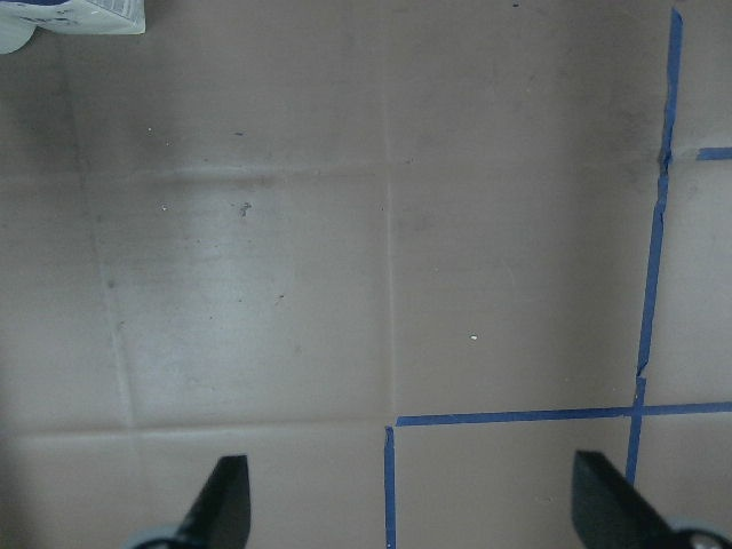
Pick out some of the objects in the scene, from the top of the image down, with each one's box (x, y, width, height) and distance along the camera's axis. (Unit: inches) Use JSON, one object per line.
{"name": "blue tape", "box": [626, 376, 20, 109], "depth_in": 19.9}
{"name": "blue tape", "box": [643, 401, 89, 15], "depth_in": 19.8}
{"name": "blue tape", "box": [396, 407, 236, 20], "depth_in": 19.8}
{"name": "blue tape", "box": [384, 427, 13, 122], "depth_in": 20.1}

